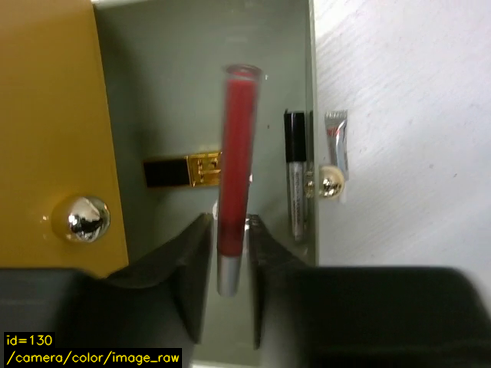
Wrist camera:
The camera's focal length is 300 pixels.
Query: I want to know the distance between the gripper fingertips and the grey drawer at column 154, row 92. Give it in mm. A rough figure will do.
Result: 121 millimetres
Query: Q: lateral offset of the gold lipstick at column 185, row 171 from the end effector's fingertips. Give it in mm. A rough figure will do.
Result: left by 34 millimetres
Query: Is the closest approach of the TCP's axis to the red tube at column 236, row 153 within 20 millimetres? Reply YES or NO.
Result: NO
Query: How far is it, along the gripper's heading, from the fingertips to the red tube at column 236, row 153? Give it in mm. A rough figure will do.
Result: 7 millimetres
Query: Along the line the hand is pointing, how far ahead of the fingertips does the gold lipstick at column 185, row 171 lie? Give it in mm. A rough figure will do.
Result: 65 millimetres
